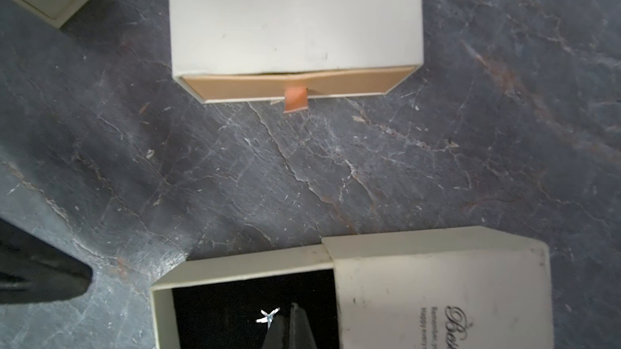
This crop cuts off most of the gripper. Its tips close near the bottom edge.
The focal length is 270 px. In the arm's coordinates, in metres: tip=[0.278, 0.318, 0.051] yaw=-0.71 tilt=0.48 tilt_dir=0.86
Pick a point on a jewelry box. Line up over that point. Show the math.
Jewelry box: at (445, 327)
Spot straight below the gripper: (286, 296)
Offset right in the image: about 0.058 m
Offset up in the image: about 0.003 m
Image right, in the arm's axes = (cos(yaw), sin(yaw)) = (cos(-0.71), sin(-0.71)) = (0.758, -0.652)
Image up, in the arm's axes = (-sin(yaw), cos(yaw)) = (0.652, 0.758)
Move = offset right * image right + offset up * image up = 0.058 * (0.758, -0.652) + 0.003 * (0.652, 0.758) = (0.046, -0.036) m
Goal = tip + move = (0.278, 0.318) + (0.046, -0.036) = (0.324, 0.282) m
Length of the move = sqrt(0.046^2 + (-0.036)^2) = 0.058 m
Already lined up (within 0.02 m)? 0.058 >= 0.02, so no
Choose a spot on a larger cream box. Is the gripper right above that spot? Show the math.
Larger cream box: at (293, 18)
Spot straight below the gripper: (286, 296)
Offset right in the image: about 0.001 m
Offset up in the image: about 0.108 m
Image right, in the arm's axes = (cos(yaw), sin(yaw)) = (cos(-0.71), sin(-0.71)) = (0.758, -0.652)
Image up, in the arm's axes = (-sin(yaw), cos(yaw)) = (0.652, 0.758)
Move = offset right * image right + offset up * image up = 0.001 * (0.758, -0.652) + 0.108 * (0.652, 0.758) = (0.071, 0.081) m
Goal = tip + move = (0.278, 0.318) + (0.071, 0.081) = (0.349, 0.399) m
Length of the move = sqrt(0.071^2 + 0.081^2) = 0.108 m
Lined up (within 0.02 m)? 0.108 >= 0.02, so no
